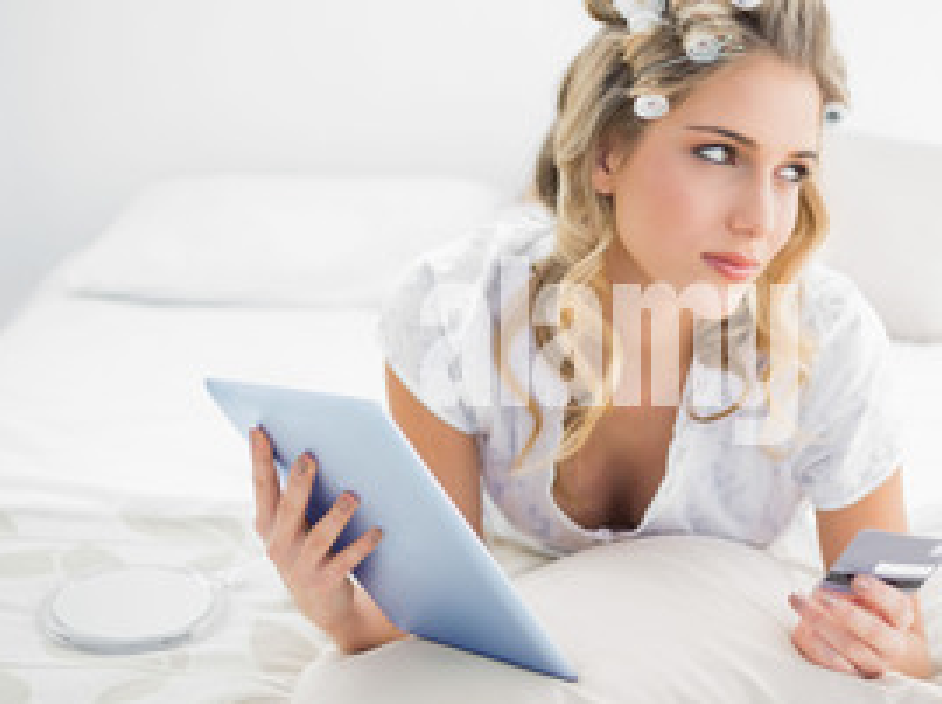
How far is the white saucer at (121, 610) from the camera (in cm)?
111.1
